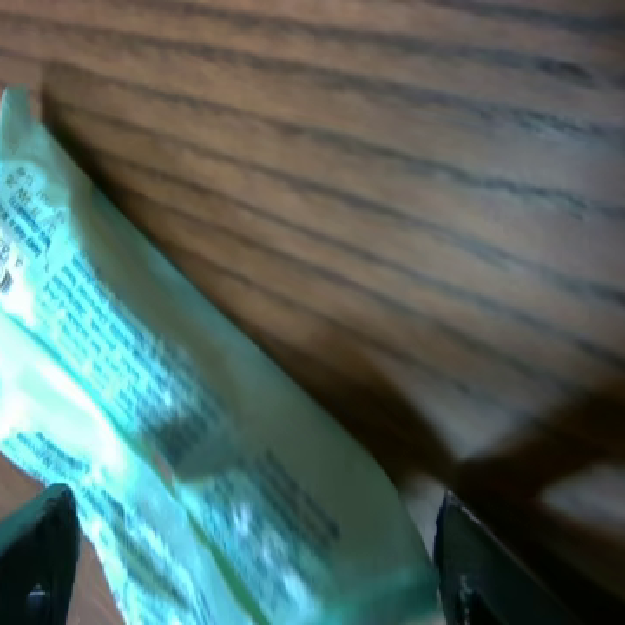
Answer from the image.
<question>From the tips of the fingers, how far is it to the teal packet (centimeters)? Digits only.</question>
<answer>0.4</answer>
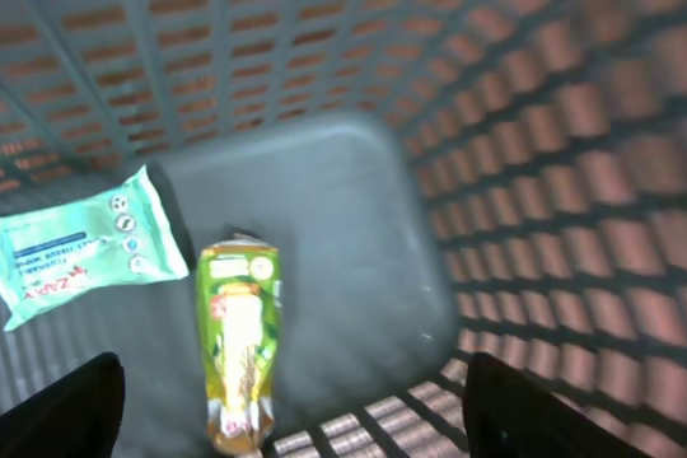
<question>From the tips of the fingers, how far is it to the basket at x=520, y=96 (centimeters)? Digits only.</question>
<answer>21.8</answer>
